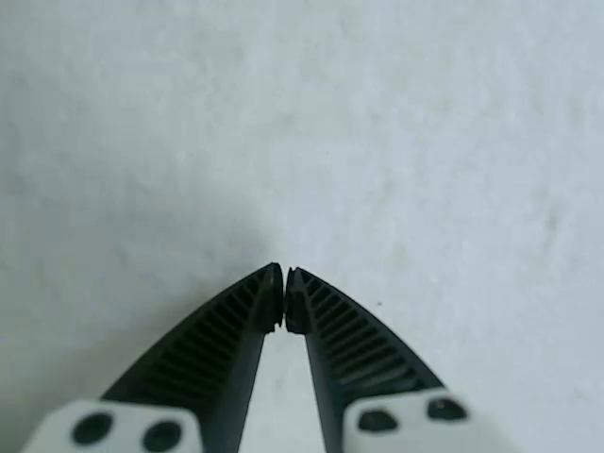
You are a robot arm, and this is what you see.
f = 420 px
The front-to-back separation from the surface at 410,365 back to the surface at 444,277 is 7.9 cm.
The front-to-back separation from the surface at 248,133 back to the surface at 503,394 is 3.6 cm.
From where the picture was taken, the surface at 450,32 is about 16.2 cm away.
